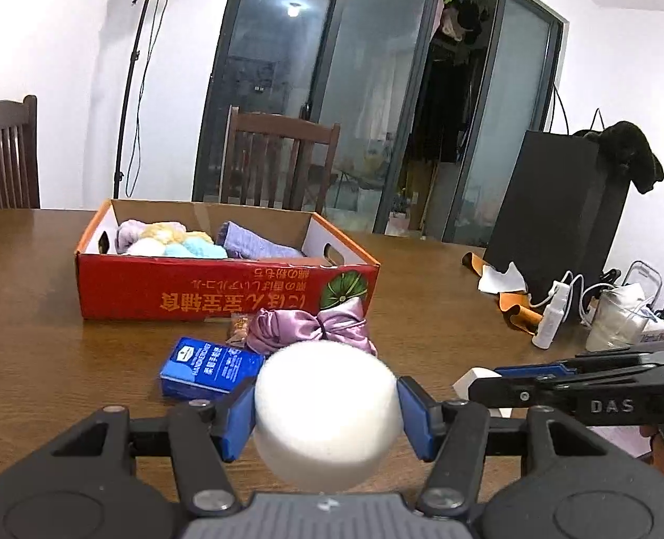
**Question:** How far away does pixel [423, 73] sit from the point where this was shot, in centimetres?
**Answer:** approx. 214.8 centimetres

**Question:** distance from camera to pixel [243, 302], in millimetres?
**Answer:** approx. 399 millimetres

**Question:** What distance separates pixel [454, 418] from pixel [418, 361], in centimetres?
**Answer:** approx. 32.3 centimetres

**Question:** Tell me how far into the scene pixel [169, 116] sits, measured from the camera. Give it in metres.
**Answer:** approx. 1.741 metres

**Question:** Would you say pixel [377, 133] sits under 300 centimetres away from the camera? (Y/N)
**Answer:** Y

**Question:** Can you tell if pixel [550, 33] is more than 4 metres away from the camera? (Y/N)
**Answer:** N

